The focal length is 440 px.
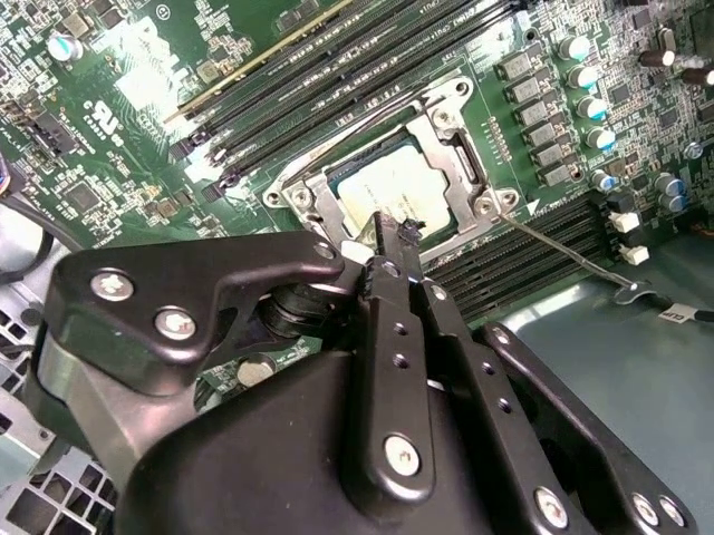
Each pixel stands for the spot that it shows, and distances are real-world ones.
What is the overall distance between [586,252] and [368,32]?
14.7 cm

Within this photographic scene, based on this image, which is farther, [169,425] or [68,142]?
[68,142]

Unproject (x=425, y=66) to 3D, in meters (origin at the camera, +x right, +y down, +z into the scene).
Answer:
(0.028, -0.080, 0.177)

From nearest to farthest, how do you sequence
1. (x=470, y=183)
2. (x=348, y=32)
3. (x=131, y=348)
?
(x=131, y=348), (x=348, y=32), (x=470, y=183)

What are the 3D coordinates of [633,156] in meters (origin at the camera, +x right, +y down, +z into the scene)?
(0.126, -0.049, 0.198)

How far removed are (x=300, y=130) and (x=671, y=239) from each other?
0.191 m

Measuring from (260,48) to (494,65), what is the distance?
9.4 cm

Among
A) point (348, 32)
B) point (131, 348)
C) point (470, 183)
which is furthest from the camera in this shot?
point (470, 183)

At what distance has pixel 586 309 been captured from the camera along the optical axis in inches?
8.75

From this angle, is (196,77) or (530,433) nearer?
(530,433)

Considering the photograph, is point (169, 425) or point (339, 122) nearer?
point (169, 425)

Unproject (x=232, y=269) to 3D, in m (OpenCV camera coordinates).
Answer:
(-0.025, 0.001, 0.089)

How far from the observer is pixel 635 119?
0.627 feet

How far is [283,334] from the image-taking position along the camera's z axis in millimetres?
108

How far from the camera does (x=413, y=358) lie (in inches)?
3.39

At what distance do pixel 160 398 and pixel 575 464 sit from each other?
83 mm

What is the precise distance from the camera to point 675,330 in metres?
0.187

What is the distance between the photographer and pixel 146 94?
179 millimetres

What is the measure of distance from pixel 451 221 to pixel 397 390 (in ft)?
0.467

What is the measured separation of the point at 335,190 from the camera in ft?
0.637

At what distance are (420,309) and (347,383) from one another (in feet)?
0.148

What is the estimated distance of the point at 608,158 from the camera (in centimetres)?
19.9

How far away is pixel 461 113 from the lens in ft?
0.612
